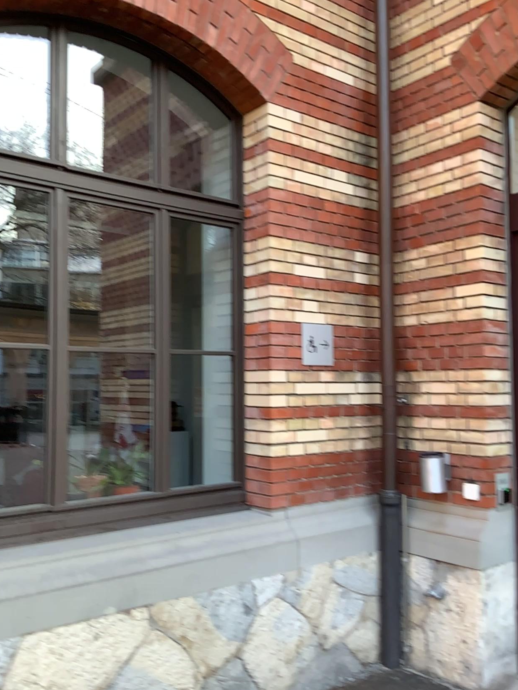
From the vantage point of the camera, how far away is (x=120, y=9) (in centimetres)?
329

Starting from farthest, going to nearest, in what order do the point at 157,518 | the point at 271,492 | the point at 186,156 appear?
the point at 186,156 > the point at 271,492 > the point at 157,518

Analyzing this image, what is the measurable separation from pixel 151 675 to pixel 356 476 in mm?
1701

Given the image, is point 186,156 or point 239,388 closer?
point 239,388

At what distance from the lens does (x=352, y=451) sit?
419 cm

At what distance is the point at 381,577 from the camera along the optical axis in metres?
4.05

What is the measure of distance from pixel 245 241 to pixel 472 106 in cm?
155

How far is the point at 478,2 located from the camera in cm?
384

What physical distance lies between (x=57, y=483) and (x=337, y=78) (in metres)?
2.95

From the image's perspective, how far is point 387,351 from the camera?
14.0 feet

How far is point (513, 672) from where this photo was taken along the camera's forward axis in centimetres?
370

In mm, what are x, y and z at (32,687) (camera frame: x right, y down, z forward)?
(-935, 1415, 2747)

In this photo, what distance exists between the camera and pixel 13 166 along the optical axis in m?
3.21

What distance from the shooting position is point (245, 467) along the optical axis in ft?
12.2

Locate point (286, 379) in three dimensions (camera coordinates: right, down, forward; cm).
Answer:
(16, 20, 387)

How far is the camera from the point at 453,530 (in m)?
3.77

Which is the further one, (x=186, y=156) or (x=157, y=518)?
(x=186, y=156)

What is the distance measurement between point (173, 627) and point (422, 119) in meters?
3.24

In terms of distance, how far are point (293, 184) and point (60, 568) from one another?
96.6 inches

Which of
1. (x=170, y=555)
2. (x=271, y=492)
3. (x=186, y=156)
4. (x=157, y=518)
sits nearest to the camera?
(x=170, y=555)

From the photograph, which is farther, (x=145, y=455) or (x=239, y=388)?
(x=239, y=388)

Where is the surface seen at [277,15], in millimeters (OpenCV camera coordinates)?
(110, -1964, 3959)

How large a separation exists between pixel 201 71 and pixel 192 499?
242 centimetres
